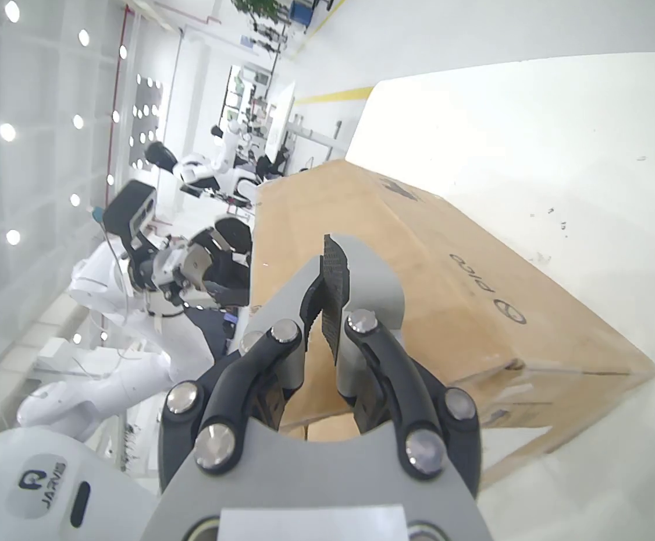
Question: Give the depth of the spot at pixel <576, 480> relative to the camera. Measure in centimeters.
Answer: Approx. 19.6 centimeters

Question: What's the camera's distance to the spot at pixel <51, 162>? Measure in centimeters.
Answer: Approx. 490.4 centimeters

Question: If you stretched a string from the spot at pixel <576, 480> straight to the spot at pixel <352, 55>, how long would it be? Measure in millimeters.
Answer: Approx. 3451 millimeters

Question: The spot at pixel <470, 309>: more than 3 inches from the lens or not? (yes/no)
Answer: Yes

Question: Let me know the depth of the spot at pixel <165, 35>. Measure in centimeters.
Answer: Approx. 583.9 centimeters

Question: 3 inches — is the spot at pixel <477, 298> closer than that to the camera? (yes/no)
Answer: No

